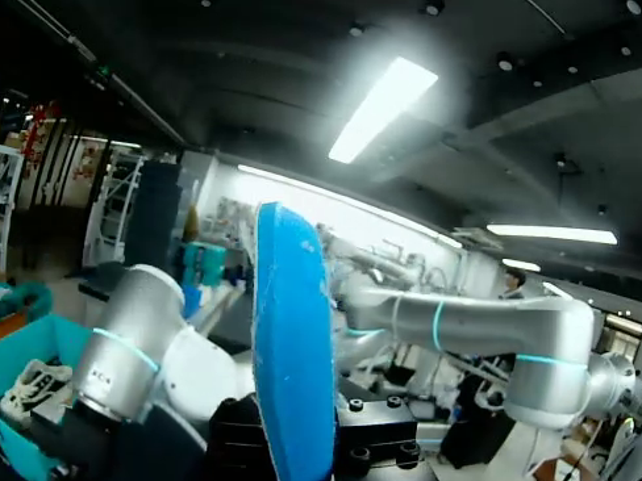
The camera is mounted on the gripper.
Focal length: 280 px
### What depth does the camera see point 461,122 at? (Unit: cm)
227.8 centimetres from the camera.

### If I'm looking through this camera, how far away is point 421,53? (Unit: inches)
It's about 68.7 inches away.

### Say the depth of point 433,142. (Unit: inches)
About 104.9 inches.

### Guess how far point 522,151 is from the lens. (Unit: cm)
About 219.4 centimetres.

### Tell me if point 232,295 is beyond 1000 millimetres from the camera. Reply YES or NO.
YES

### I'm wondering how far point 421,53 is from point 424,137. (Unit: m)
1.171 metres or so.

